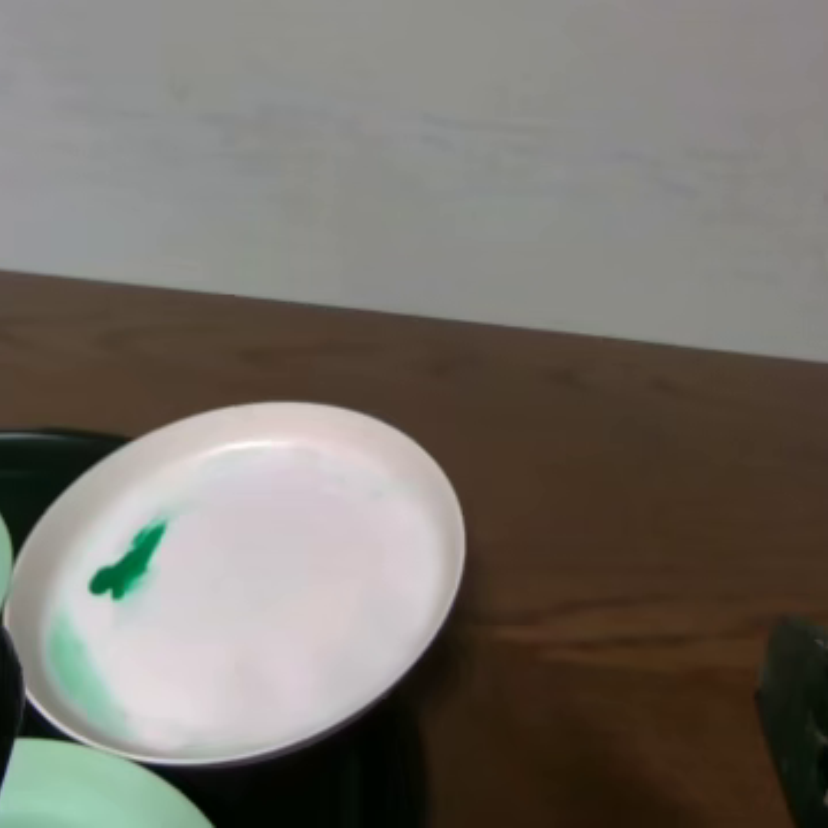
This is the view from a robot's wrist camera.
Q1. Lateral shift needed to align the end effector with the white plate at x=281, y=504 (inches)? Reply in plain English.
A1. Looks like 1.8 inches to the left.

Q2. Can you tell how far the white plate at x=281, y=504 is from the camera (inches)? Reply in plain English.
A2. The white plate at x=281, y=504 sits about 13.6 inches away.

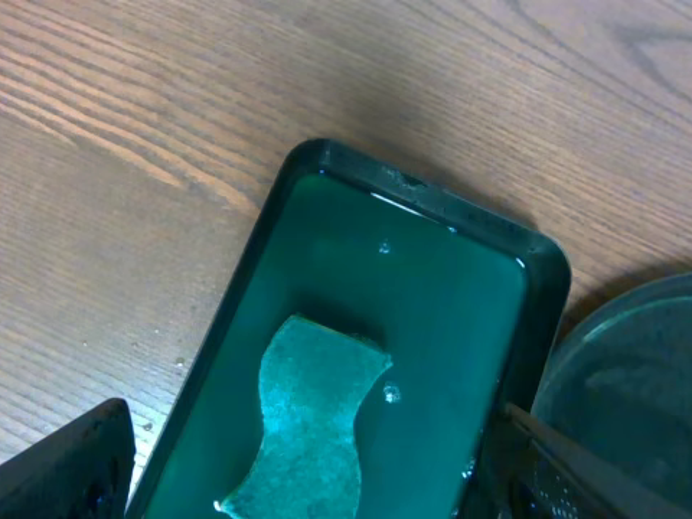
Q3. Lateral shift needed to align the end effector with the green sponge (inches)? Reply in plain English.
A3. Looks like 0.3 inches to the right.

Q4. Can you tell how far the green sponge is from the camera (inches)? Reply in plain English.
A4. The green sponge sits about 10.6 inches away.

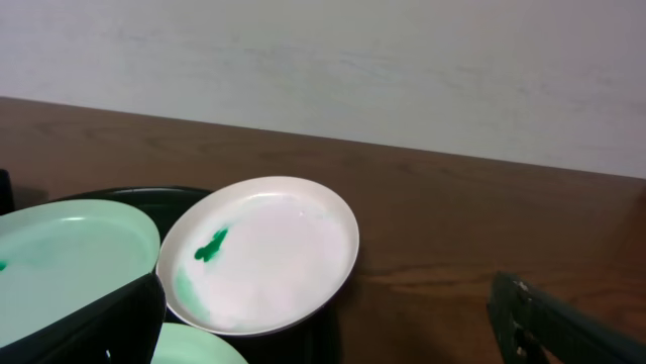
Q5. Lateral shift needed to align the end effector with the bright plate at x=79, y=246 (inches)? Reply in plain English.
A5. Looks like 9.5 inches to the left.

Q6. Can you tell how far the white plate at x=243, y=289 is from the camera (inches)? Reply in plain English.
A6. The white plate at x=243, y=289 sits about 11.5 inches away.

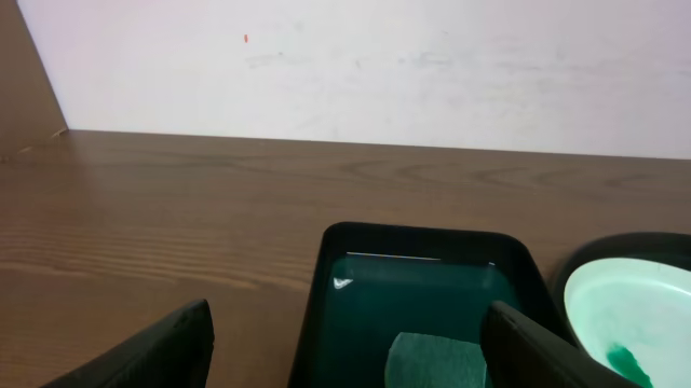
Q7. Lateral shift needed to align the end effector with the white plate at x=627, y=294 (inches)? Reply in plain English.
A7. Looks like 9.8 inches to the right.

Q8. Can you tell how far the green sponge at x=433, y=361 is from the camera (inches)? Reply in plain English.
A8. The green sponge at x=433, y=361 sits about 8.9 inches away.

